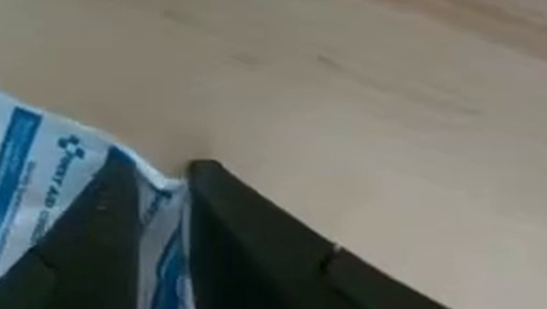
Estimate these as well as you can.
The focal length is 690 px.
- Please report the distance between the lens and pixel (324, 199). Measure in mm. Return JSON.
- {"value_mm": 105}
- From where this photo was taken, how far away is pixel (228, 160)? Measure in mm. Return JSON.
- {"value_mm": 99}
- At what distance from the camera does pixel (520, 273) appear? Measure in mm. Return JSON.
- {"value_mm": 119}
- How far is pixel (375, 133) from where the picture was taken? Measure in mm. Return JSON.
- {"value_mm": 102}
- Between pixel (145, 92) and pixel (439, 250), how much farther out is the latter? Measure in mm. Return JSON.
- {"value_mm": 23}
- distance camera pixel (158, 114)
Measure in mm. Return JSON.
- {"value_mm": 93}
